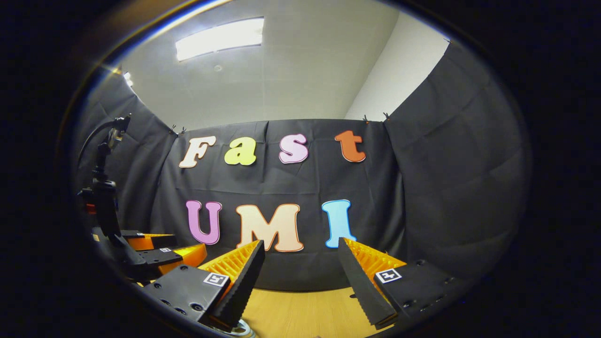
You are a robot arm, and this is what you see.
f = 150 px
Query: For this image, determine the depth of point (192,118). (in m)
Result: About 2.018 metres.
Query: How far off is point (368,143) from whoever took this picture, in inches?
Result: About 39.5 inches.
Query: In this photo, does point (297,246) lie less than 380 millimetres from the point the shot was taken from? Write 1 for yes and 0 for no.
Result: 0
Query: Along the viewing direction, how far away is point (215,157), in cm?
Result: About 87.3 centimetres.
